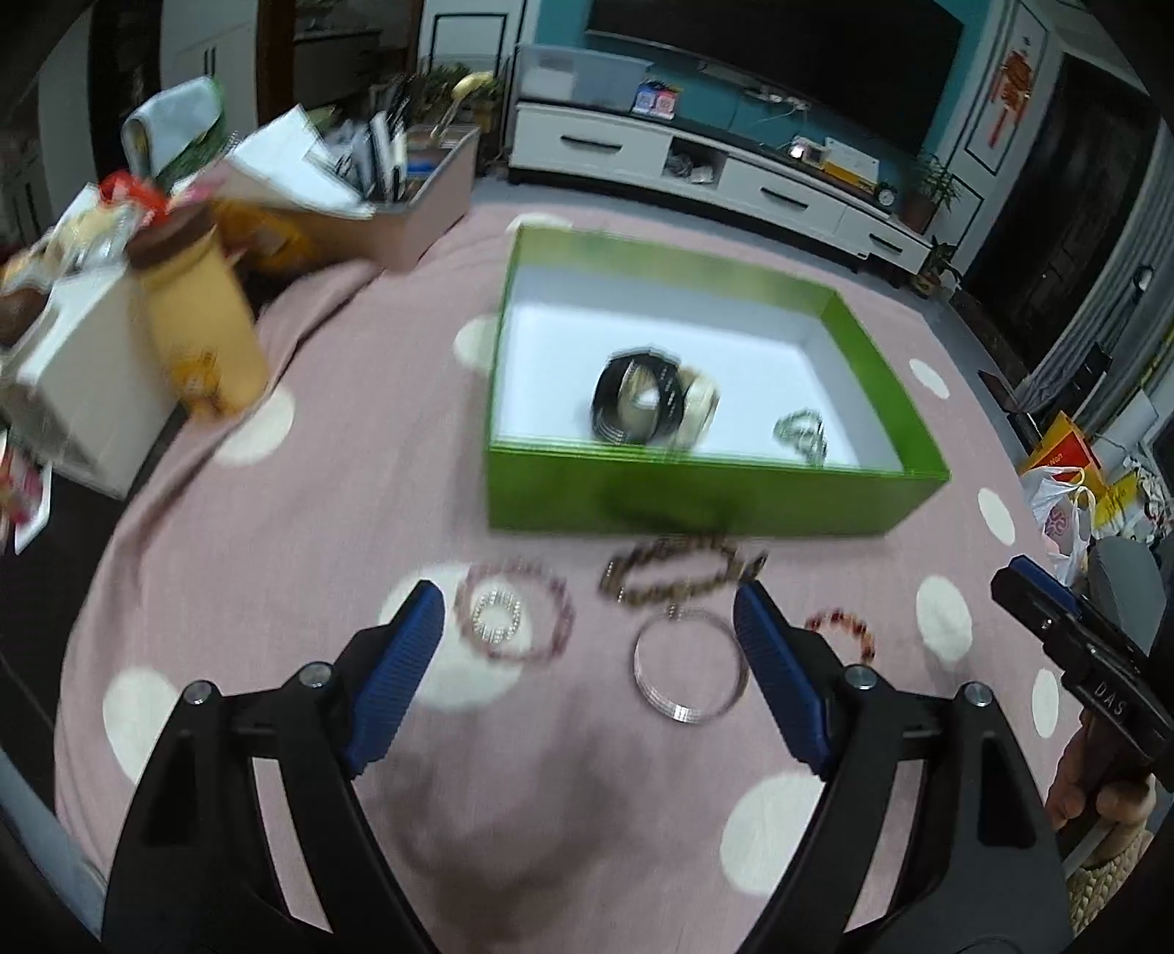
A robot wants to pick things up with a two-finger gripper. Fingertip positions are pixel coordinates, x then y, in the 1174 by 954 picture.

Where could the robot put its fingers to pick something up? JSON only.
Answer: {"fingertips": [[477, 357], [522, 360]]}

